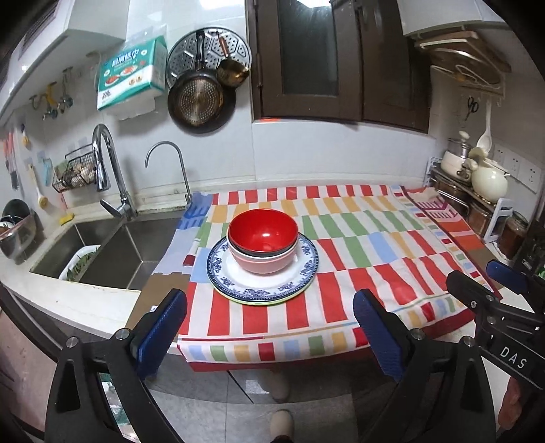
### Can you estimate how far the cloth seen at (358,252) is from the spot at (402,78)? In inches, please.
29.9 inches

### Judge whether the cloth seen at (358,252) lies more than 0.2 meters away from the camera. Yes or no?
Yes

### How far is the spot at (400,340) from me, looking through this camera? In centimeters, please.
6.2 centimeters

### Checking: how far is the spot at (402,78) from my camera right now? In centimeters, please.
55.0 centimeters

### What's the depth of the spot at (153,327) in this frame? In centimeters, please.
7.2 centimeters

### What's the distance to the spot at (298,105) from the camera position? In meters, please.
0.612 meters

